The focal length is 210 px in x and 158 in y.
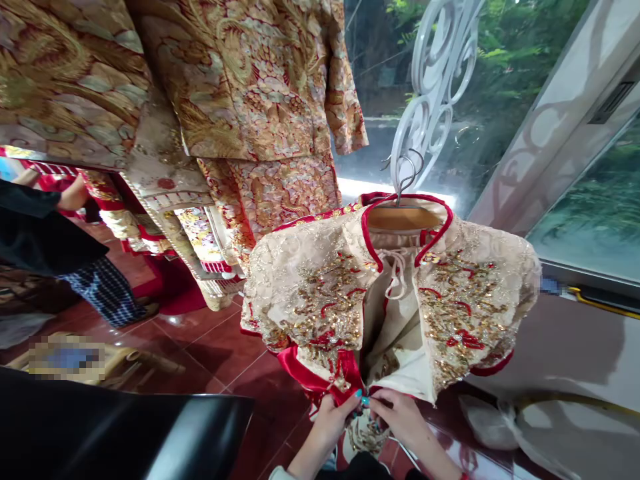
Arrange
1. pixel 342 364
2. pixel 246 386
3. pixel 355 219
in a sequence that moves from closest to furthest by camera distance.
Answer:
1. pixel 355 219
2. pixel 342 364
3. pixel 246 386

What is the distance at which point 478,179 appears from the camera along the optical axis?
0.533 metres

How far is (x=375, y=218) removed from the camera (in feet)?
0.969

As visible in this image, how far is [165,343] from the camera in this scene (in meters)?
1.483

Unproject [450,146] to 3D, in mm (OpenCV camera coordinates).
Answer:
(344, -328, 522)

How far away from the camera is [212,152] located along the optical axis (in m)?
0.382

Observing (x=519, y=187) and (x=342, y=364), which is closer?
(x=342, y=364)

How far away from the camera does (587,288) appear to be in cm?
53.0

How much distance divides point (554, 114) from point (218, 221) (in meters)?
0.789

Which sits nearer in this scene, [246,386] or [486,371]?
[486,371]

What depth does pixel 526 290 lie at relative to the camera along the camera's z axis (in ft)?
0.949

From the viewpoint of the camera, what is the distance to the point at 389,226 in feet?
0.978

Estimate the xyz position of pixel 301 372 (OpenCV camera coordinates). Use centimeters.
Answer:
(-3.4, 35.5, 44.5)

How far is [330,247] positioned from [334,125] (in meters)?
0.492

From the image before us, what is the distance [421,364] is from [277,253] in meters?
0.351

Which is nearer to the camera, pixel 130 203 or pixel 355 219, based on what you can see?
pixel 355 219

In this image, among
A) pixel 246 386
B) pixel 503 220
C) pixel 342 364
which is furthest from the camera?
pixel 246 386

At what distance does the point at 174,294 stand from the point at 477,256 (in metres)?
2.105

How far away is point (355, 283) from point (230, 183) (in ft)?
1.186

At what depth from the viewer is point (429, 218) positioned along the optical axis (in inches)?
11.16

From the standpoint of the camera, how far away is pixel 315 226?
0.299 metres

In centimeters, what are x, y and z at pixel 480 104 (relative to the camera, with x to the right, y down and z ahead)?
(121.6, -136.0, 147.0)

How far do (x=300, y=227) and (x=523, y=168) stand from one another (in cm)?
55.8
